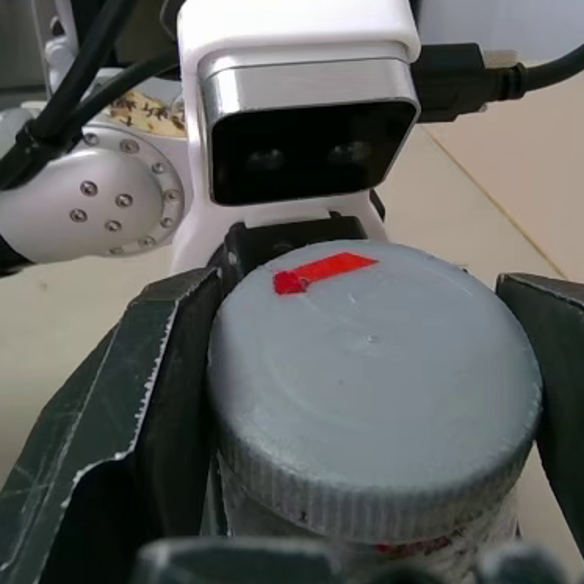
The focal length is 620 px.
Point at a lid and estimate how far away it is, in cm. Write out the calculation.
Pixel: (370, 360)
Edge pixels: (208, 373), (532, 437)
Size in pixels = sqrt((532 - 208)**2 + (437 - 373)**2) = 330 px
Real size ~ 4.2 cm
Distance from the camera = focal length * real size / size in pixels = 620 * 4.2 / 330 = 7.9 cm
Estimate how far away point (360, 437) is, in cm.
7.5
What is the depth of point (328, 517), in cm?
7.1
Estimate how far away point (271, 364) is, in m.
0.083
